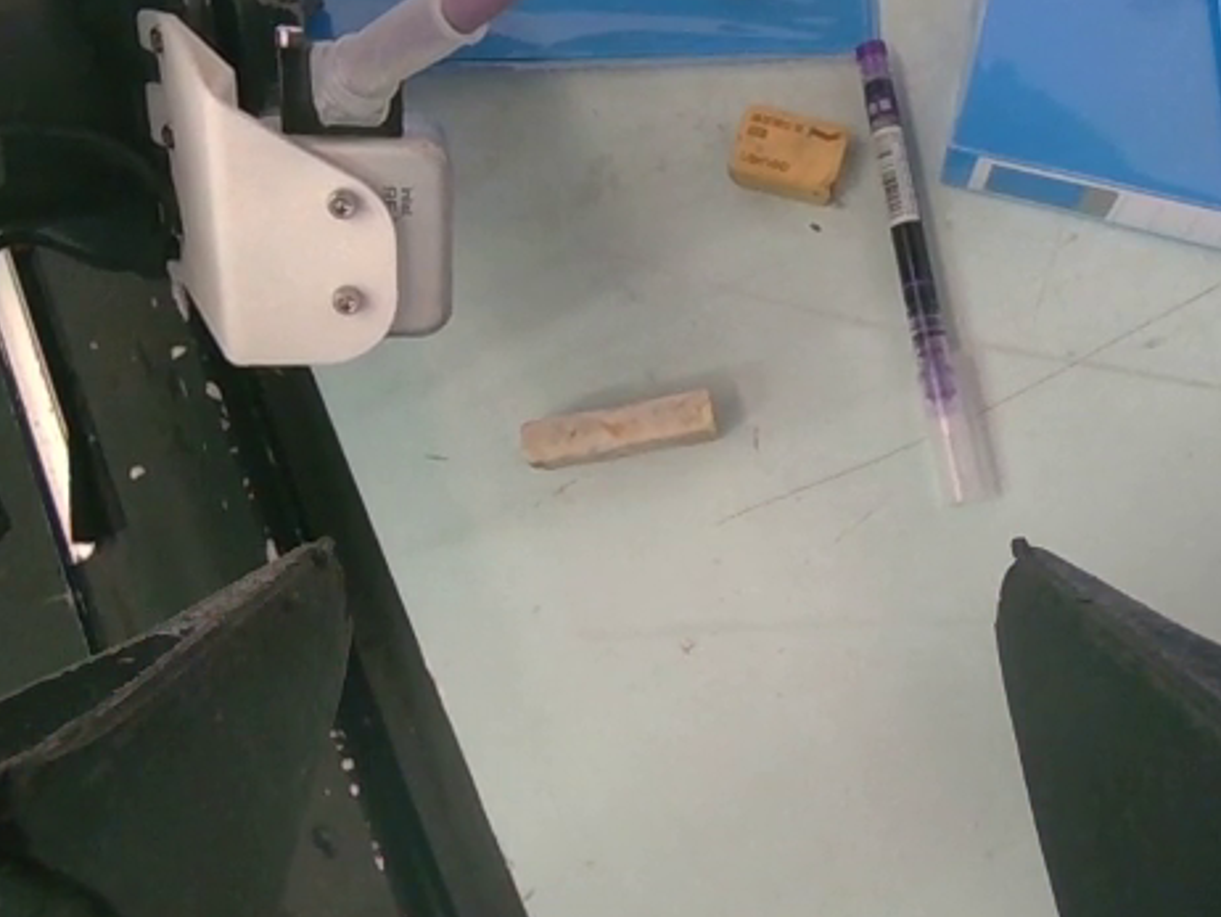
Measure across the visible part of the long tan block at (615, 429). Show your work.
Physical size ≈ 5.8 cm
Opposite edges: (523, 447), (725, 410)
Apparent size = √((725 - 523)² + (447 - 410)²) = 205 px
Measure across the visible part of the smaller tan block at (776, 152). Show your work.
Physical size ≈ 3.3 cm
Opposite edges: (733, 141), (843, 169)
Apparent size = √((843 - 733)² + (169 - 141)²) = 114 px
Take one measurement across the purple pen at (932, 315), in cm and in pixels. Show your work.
Physical size ≈ 14.2 cm
Opposite edges: (864, 42), (978, 498)
Apparent size = √((978 - 864)² + (498 - 42)²) = 470 px
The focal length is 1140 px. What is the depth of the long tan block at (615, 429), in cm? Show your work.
Depth = focal length · physical size / apparent size = 1140 · 5.8 / 205 = 32.3 cm
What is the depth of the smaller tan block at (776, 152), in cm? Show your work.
Depth = focal length · physical size / apparent size = 1140 · 3.3 / 114 = 33.0 cm
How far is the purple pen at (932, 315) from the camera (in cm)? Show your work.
Depth = focal length · physical size / apparent size = 1140 · 14.2 / 470 = 34.4 cm
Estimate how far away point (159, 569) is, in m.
0.338
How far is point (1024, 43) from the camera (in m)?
0.331
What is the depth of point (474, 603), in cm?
33.2
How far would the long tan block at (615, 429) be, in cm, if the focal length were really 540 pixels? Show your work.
Depth = focal length · physical size / apparent size = 540 · 5.8 / 205 = 15.3 cm
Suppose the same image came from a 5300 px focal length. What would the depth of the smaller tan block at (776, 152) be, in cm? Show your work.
Depth = focal length · physical size / apparent size = 5300 · 3.3 / 114 = 153.4 cm
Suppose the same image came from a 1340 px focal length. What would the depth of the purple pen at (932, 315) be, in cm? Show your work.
Depth = focal length · physical size / apparent size = 1340 · 14.2 / 470 = 40.5 cm
